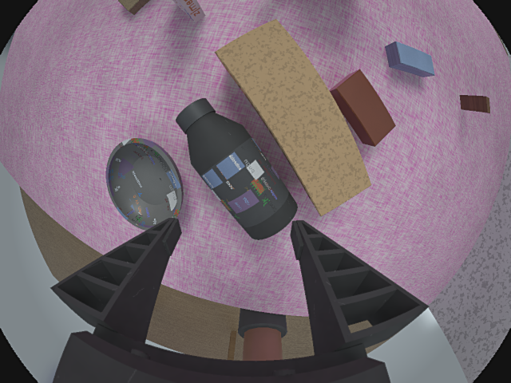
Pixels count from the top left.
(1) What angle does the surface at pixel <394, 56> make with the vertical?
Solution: ~1 deg.
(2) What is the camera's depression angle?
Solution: ~69 deg.
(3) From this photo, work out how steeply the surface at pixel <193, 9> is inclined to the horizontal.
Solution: ~90 deg.
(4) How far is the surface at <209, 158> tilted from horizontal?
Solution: ~7 deg.
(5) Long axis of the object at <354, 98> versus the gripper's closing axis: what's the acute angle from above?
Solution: ~46 deg.
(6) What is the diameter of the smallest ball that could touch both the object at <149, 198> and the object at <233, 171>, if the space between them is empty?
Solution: ~17 millimeters.
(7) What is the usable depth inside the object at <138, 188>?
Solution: ~22 millimeters.
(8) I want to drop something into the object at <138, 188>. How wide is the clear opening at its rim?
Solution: ~88 millimeters.
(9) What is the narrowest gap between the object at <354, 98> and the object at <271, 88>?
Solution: ~14 millimeters.
